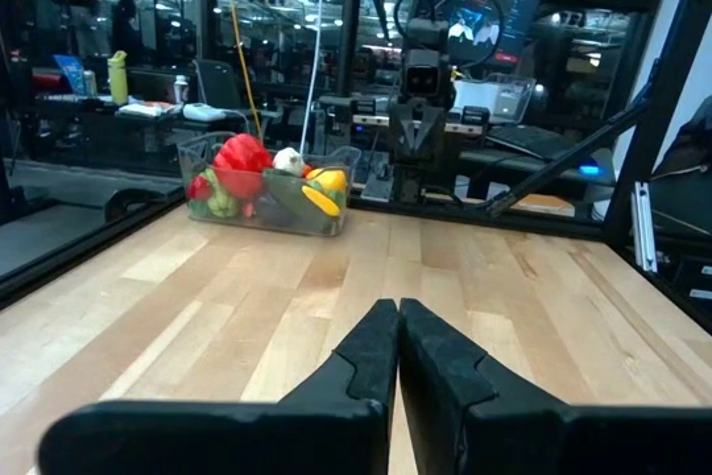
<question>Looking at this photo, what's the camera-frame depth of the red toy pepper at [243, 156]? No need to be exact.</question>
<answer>It's 61 centimetres away.</answer>
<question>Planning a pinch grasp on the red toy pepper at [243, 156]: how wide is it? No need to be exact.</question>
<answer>Something like 8 centimetres.</answer>
